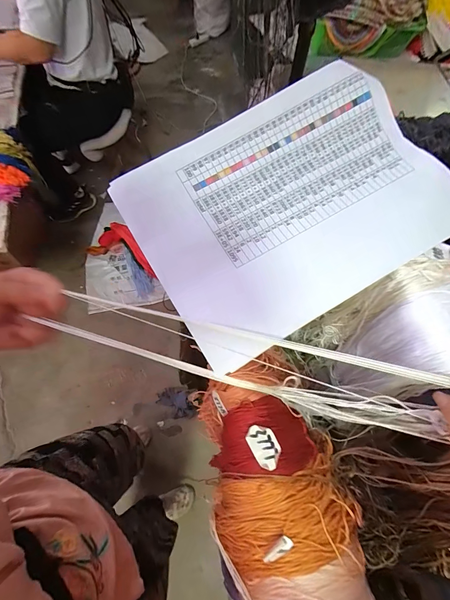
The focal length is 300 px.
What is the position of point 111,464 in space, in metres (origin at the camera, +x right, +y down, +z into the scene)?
(-0.223, 0.327, 0.554)

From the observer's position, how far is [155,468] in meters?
1.084

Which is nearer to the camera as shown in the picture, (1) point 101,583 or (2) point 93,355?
(1) point 101,583

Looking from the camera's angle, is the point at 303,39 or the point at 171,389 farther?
the point at 171,389

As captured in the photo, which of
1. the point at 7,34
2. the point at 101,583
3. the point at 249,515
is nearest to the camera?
the point at 249,515

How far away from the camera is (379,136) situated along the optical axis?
326 mm

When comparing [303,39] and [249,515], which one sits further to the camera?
[303,39]

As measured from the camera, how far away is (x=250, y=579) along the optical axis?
0.199 metres

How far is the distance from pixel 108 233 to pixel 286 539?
1.532 metres

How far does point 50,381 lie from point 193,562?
888mm

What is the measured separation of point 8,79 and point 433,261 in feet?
5.121

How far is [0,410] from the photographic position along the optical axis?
3.801 feet

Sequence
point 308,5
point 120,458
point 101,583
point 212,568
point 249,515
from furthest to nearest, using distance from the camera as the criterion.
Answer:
point 212,568
point 308,5
point 120,458
point 101,583
point 249,515

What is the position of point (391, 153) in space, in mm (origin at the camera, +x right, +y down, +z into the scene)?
(169, -146, 325)

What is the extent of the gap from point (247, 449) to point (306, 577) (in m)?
0.087

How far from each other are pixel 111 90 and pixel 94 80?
0.253 feet

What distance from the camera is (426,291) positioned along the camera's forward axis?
10.06 inches

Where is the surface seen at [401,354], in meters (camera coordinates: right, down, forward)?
(0.155, 0.051, 0.267)

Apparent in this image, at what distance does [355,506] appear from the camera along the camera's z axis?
234 mm

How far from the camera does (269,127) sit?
31.0cm

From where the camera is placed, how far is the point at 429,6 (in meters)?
1.126

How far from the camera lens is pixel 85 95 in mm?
1372

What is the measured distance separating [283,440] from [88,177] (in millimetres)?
2132
